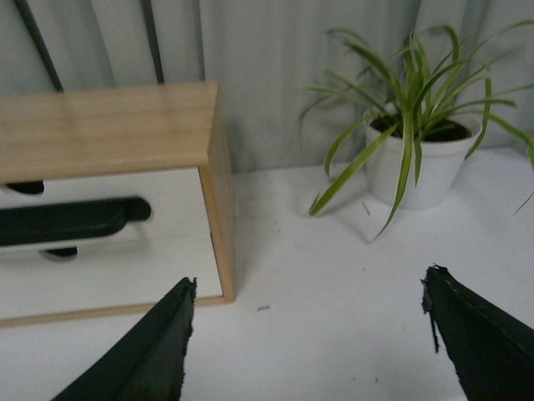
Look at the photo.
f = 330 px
How much more forward travel do the fingers need to be level with the drawer located at column 167, row 188 (cm)?
Answer: 21.0
left or right of the jaws: the drawer located at column 167, row 188
Answer: left
